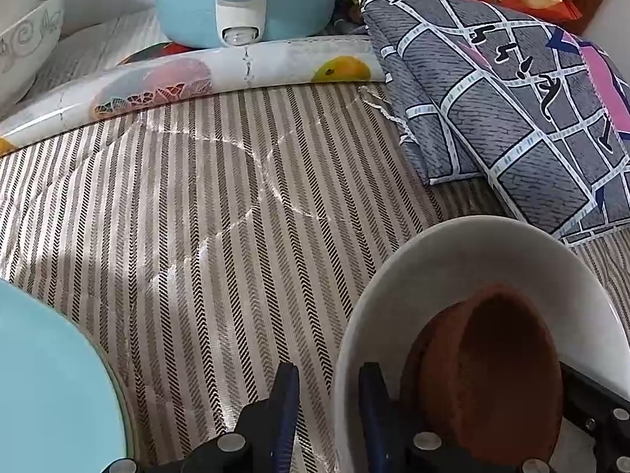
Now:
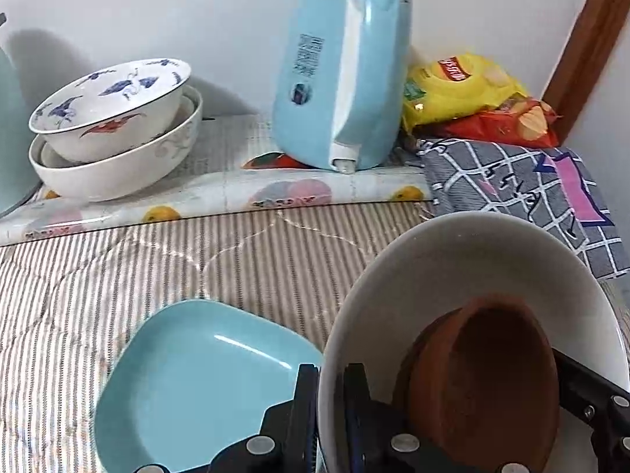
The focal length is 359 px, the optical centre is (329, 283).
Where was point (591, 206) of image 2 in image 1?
[628, 113]
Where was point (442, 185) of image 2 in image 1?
[394, 47]
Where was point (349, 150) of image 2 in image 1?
[245, 11]
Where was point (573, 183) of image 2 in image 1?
[603, 78]
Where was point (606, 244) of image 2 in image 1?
out of view
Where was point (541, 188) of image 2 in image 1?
[559, 73]
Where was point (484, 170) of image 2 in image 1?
[469, 32]
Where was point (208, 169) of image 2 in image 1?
[73, 79]
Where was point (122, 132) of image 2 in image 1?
out of view
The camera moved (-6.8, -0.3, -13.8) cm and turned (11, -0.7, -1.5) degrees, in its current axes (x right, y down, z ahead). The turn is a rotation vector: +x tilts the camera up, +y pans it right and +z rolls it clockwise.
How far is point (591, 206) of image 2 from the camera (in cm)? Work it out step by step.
Match in image 1: (628, 113)
Lens distortion: too large to triangulate
Depth by eye ≈ 36.7 cm
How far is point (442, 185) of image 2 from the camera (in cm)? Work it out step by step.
Match in image 1: (394, 47)
Lens distortion: too large to triangulate
Depth by eye ≈ 33.3 cm
